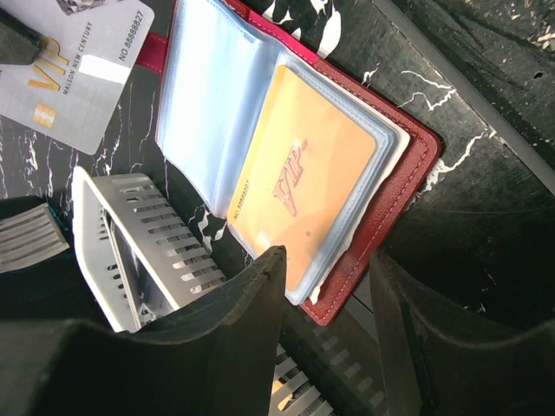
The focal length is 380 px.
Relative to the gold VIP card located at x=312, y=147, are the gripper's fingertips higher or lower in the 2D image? lower
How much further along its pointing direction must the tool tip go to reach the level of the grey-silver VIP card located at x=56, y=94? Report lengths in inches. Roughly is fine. 3 in
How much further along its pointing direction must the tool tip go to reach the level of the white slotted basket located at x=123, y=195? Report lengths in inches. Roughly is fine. 3 in
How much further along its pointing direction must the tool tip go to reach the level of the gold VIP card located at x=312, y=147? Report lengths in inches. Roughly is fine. 1 in
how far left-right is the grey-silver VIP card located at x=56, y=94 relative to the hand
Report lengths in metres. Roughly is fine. left: 0.13 m
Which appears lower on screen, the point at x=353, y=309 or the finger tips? the point at x=353, y=309
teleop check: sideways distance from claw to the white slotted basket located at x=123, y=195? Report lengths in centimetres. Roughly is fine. left: 13 cm
